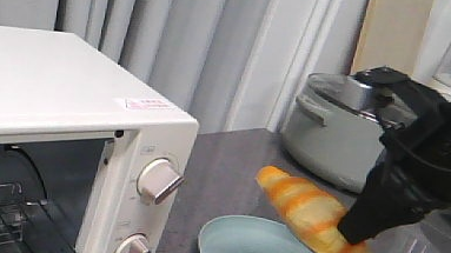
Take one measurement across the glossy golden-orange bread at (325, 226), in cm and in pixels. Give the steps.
Real size ≈ 5.1 cm
Opposite edges: (307, 246), (344, 207)
Size in the image = √((344 − 307)² + (246 − 207)²) = 54 px
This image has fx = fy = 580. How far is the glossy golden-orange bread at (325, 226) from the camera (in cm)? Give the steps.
Depth = focal length × real size / size in the image = 580 × 5.1 / 54 = 54.8 cm
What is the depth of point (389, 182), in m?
0.457
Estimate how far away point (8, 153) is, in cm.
63.3
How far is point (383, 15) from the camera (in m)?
1.138
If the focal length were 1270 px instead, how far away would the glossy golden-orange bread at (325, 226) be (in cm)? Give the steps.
Depth = focal length × real size / size in the image = 1270 × 5.1 / 54 = 119.9 cm
